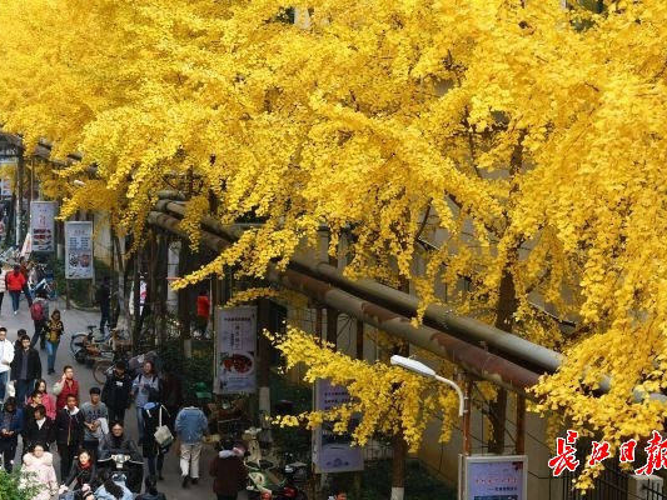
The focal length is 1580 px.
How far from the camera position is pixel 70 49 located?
2972 centimetres

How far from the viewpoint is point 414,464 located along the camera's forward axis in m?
24.0

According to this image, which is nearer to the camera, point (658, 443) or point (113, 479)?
point (658, 443)

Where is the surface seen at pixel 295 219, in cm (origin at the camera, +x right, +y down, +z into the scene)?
(-44, -36, 1853)

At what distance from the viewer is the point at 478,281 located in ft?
54.3

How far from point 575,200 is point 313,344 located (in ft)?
19.4

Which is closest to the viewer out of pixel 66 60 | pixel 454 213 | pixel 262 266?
pixel 262 266

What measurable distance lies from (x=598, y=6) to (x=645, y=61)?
7825 mm

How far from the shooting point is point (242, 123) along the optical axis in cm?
1904

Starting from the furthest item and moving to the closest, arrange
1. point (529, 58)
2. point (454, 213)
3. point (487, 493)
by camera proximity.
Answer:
point (454, 213)
point (487, 493)
point (529, 58)

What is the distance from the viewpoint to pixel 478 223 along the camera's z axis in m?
14.7

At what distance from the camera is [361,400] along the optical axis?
17596 millimetres

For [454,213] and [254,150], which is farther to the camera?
[454,213]

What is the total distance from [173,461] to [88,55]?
26.9 ft

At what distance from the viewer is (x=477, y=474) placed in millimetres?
14322

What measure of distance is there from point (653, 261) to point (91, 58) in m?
17.9

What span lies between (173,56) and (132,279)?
18337 millimetres

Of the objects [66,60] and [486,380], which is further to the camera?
[66,60]

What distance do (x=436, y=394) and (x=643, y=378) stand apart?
557cm

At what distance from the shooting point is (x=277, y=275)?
20730 mm

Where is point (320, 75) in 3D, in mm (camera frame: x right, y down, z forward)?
(-140, -1953, 17640)

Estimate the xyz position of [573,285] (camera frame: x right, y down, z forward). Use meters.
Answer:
(2.49, 0.37, 16.36)

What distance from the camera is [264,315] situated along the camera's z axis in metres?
24.9
